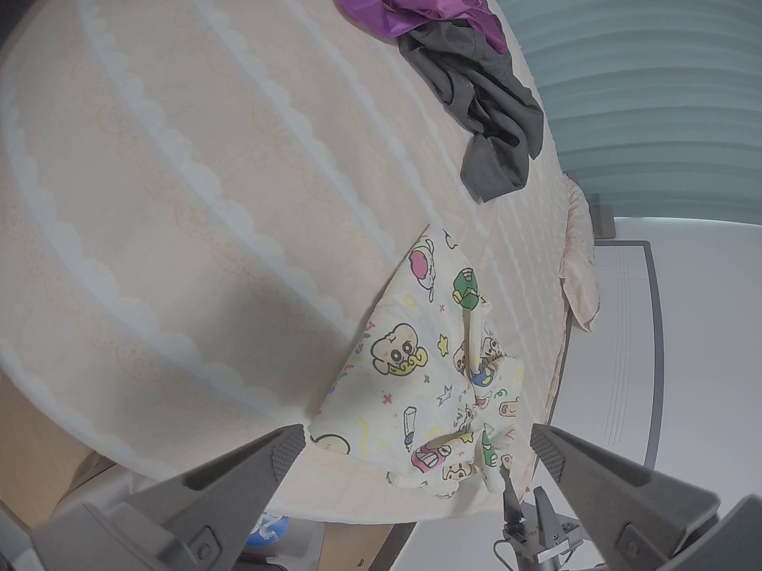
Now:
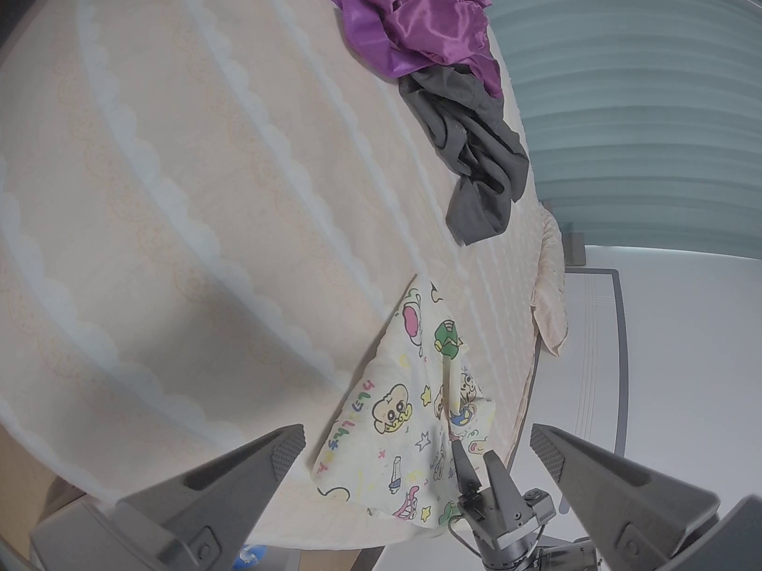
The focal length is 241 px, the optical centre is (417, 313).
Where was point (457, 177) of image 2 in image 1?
[469, 134]
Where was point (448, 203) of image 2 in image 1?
[462, 159]
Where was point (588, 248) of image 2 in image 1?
[617, 220]
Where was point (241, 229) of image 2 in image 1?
[241, 171]
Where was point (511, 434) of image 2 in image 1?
[543, 413]
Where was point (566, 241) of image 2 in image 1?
[594, 213]
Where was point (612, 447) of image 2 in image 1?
[646, 427]
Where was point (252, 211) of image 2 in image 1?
[253, 155]
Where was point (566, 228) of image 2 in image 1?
[593, 200]
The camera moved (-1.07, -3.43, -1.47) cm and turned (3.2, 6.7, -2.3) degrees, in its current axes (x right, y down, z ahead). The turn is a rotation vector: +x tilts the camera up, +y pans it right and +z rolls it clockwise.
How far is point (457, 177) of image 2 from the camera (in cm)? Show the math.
In image 1: (469, 134)
Lens distortion: too large to triangulate
Depth ≈ 33.0 cm
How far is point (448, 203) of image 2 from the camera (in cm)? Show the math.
In image 1: (462, 159)
Lens distortion: too large to triangulate
Depth ≈ 31.4 cm
